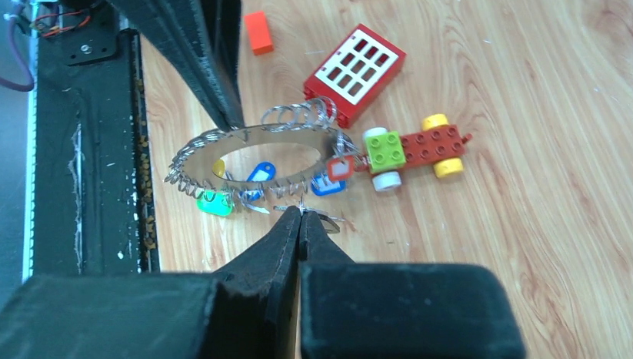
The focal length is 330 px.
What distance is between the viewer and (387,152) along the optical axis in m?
0.308

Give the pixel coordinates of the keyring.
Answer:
(261, 132)

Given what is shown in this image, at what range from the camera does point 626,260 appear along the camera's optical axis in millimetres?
318

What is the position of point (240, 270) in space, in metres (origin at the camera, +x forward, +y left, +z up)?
(0.081, 0.019, -0.022)

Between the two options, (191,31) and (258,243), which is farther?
(191,31)

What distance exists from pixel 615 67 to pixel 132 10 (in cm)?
47.0

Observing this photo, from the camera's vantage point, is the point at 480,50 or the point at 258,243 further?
the point at 480,50

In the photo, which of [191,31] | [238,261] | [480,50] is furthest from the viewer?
[480,50]

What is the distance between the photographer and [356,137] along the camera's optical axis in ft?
1.196

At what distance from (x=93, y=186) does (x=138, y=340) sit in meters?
0.417

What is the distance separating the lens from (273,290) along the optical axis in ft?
0.214

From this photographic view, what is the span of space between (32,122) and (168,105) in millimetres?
170

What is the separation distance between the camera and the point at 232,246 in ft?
1.136

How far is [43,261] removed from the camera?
35.3 cm

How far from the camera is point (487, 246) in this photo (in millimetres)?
329

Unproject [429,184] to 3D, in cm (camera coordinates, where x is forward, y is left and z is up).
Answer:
(34.7, -11.9, -0.5)

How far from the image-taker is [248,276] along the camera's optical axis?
0.248ft
